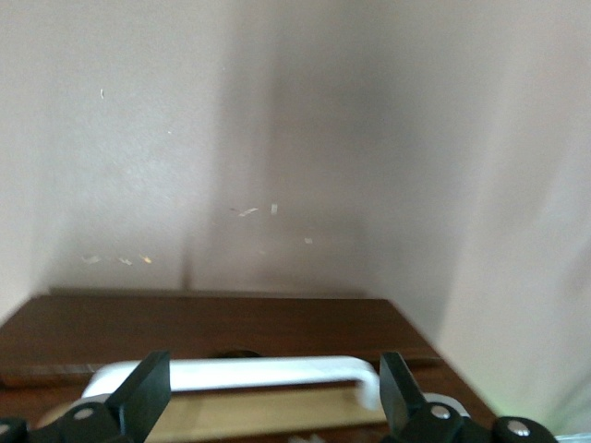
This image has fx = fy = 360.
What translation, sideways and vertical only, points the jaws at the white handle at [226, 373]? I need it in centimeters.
You'd go 3.0 cm to the left and 2.4 cm down.
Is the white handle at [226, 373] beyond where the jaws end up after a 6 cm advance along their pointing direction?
no
